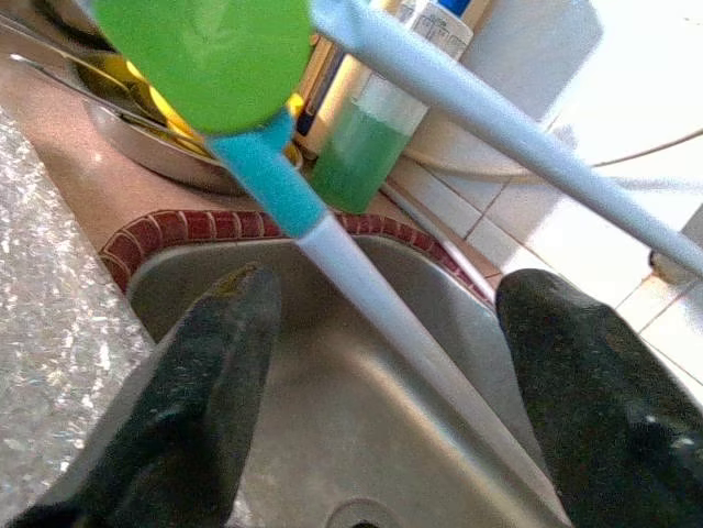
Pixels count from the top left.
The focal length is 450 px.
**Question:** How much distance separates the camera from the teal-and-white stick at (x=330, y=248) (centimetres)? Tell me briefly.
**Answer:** About 6.9 cm from the camera.

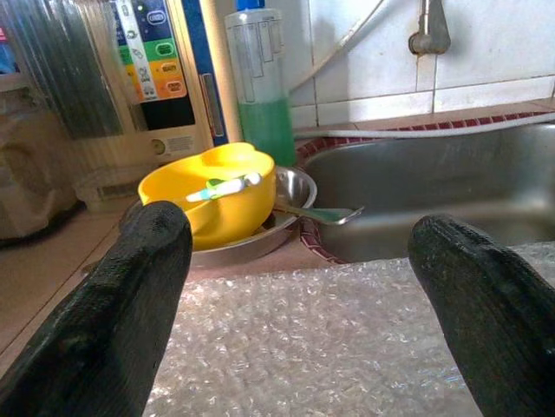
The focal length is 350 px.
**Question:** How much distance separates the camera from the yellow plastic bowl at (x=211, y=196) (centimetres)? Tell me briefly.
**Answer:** About 23.0 cm from the camera.

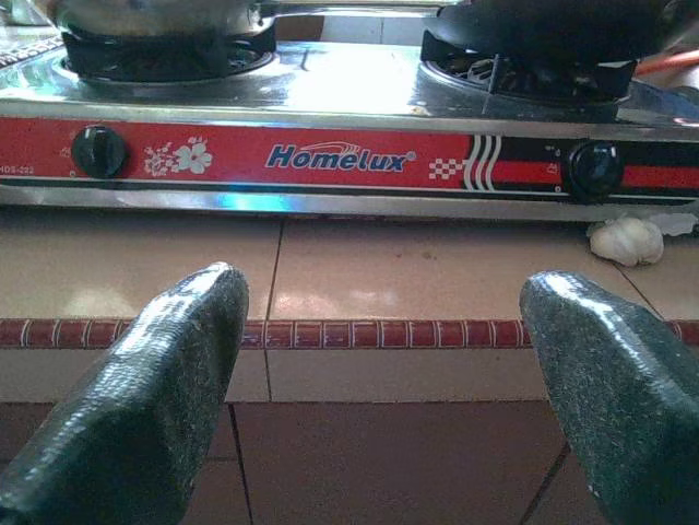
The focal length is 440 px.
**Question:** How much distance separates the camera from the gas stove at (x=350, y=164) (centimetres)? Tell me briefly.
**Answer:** About 36.6 cm from the camera.

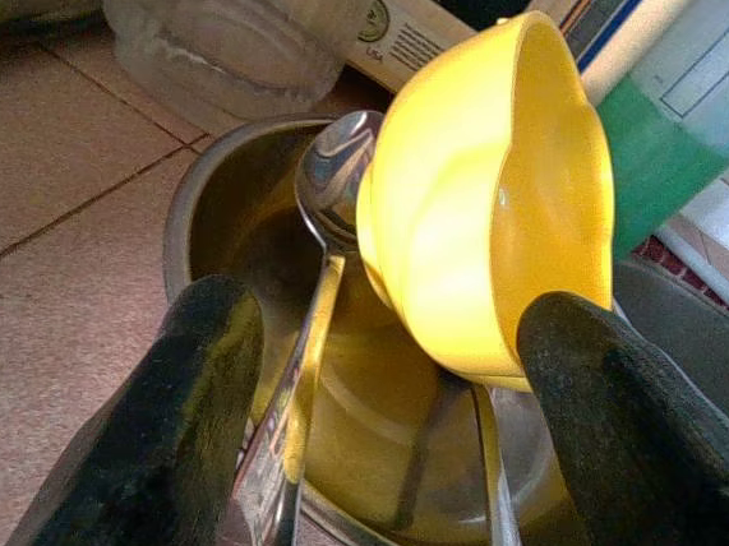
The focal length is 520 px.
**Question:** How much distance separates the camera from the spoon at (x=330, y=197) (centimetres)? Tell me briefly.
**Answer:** About 15.9 cm from the camera.

